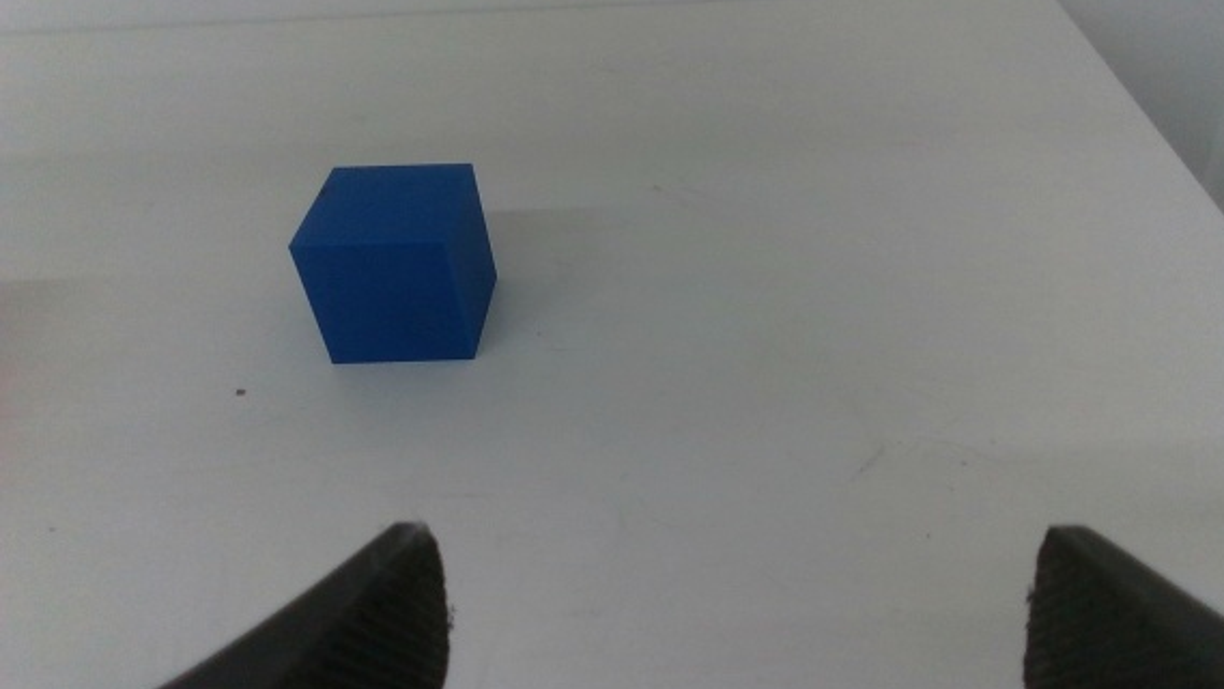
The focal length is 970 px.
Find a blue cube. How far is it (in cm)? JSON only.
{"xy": [392, 263], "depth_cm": 32.1}
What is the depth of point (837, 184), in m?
0.431
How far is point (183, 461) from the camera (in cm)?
31.8
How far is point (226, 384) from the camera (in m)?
0.345
